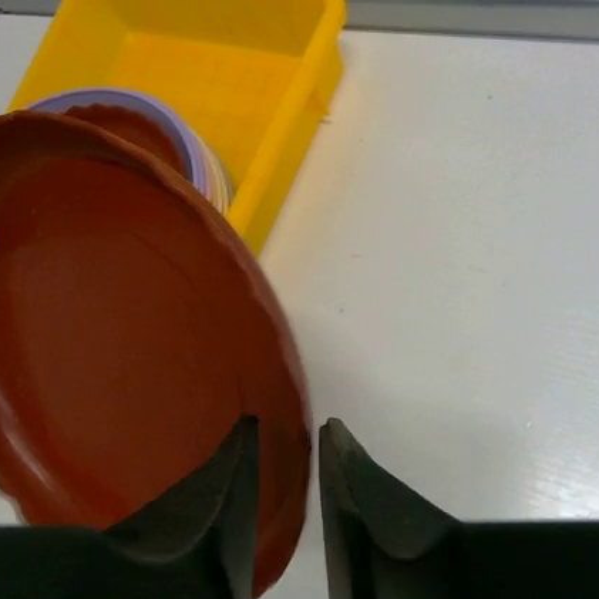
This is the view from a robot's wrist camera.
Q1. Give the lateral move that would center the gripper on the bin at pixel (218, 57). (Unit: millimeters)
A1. 60 to the left

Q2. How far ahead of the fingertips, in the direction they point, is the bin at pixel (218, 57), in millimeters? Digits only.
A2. 401

